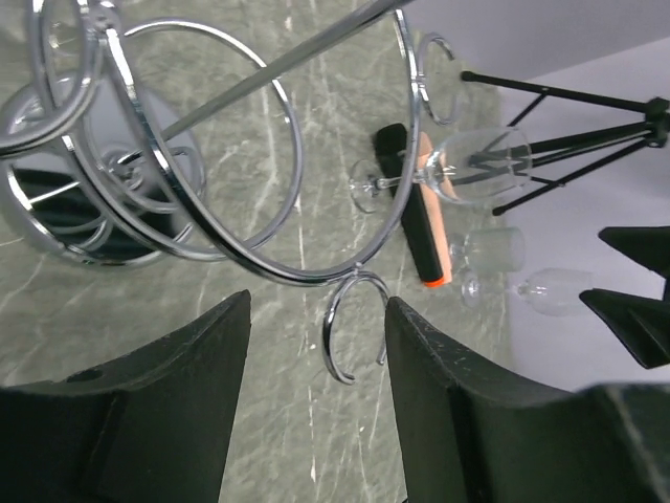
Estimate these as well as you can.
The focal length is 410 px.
point (169, 17) depth (from camera) = 13.8 in
range to point (156, 372) = 3.1 in
point (202, 481) ↔ point (169, 17) distance = 14.8 in
depth order point (127, 161) vs point (373, 74) - farther = point (373, 74)
far object point (380, 156) vs point (202, 481) = point (380, 156)
